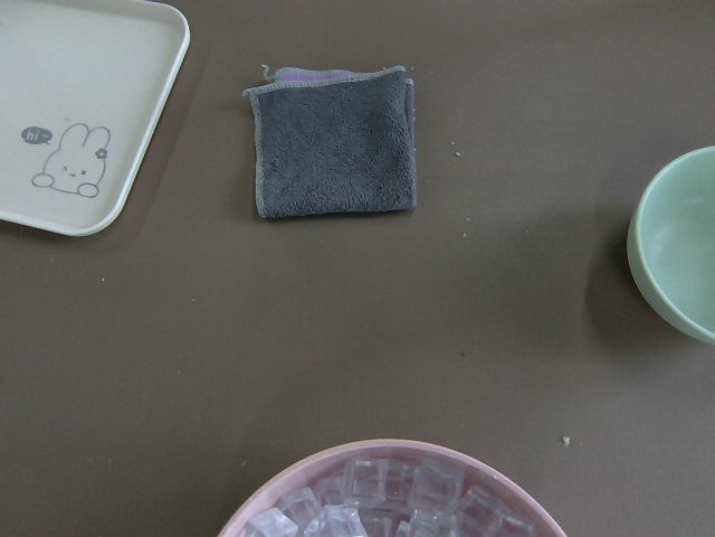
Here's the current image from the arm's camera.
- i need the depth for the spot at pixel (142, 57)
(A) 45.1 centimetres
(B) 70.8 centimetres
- A
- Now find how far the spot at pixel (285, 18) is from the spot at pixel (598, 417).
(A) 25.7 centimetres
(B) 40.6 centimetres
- B
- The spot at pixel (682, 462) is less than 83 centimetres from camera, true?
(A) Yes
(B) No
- A
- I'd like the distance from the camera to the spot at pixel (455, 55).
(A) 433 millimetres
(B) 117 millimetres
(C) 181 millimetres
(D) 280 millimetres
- A
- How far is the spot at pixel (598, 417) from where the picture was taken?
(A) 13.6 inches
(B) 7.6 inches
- A
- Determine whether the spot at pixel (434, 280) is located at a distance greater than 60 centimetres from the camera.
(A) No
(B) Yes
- A
